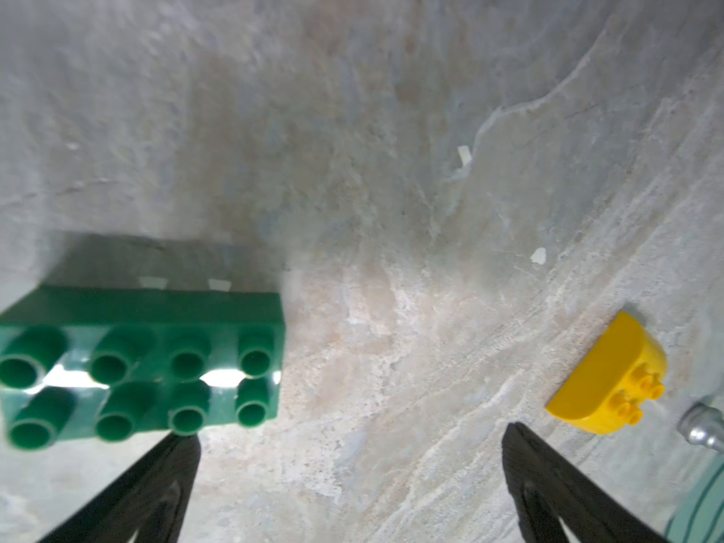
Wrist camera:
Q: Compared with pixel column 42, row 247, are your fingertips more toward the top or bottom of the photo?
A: bottom
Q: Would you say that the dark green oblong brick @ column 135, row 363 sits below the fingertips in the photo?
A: no
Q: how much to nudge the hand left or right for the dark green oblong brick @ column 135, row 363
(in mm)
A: left by 51 mm
